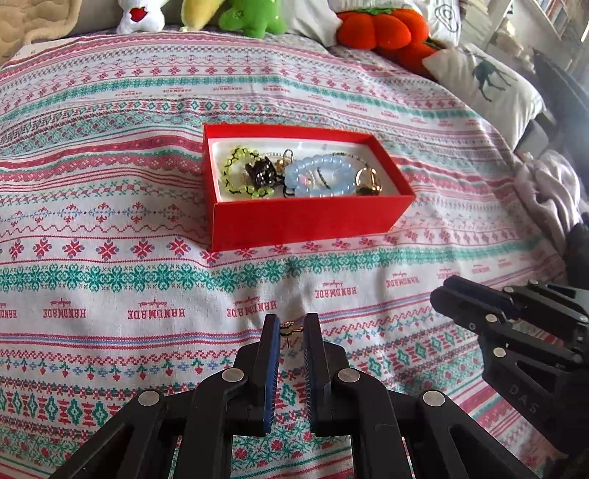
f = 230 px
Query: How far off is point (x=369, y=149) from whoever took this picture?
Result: 0.280 metres
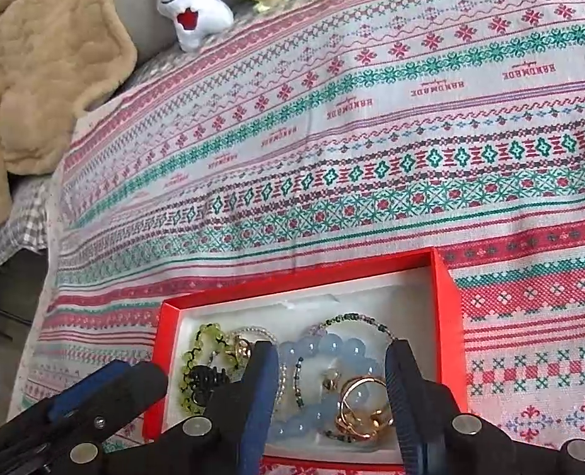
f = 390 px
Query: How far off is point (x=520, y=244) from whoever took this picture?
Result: 0.186 metres
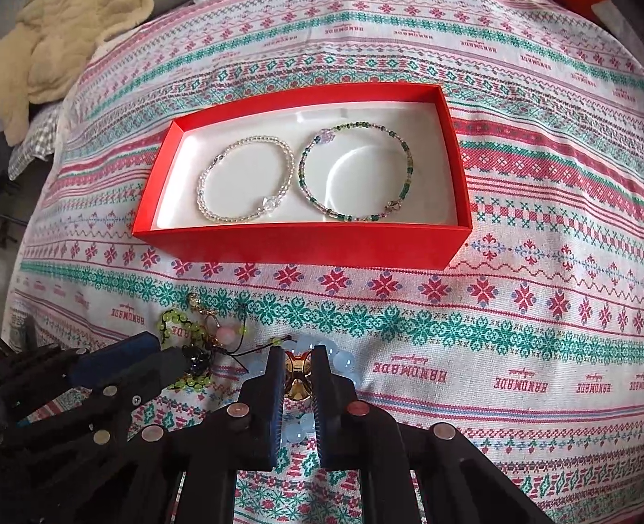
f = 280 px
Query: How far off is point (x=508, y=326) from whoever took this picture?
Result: 0.134 metres
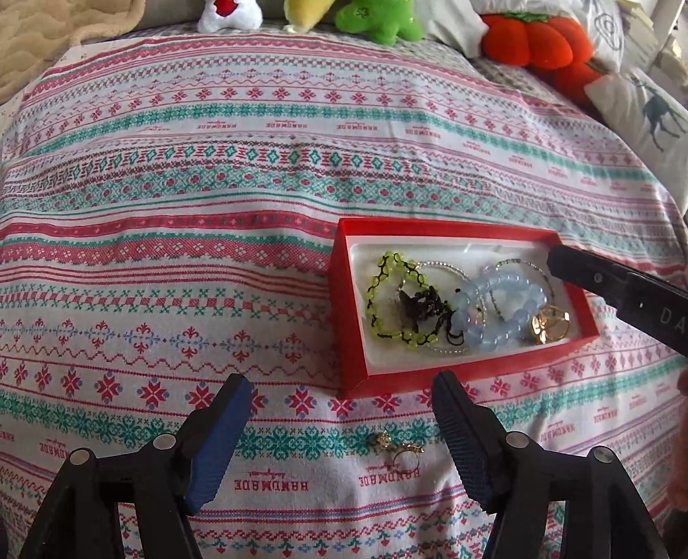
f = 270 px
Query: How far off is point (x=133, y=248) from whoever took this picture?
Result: 0.189 metres
